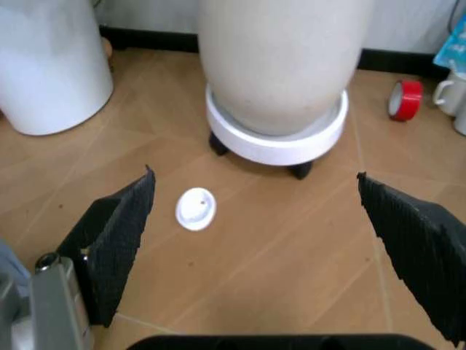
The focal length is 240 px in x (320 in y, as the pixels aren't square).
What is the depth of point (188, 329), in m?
0.439
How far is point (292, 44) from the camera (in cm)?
41.5
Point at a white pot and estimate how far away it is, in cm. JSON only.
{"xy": [280, 65], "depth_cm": 44.1}
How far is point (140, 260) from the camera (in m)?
0.517
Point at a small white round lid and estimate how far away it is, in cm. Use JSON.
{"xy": [196, 208], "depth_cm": 57.9}
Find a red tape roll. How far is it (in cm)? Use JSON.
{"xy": [404, 98], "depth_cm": 69.9}
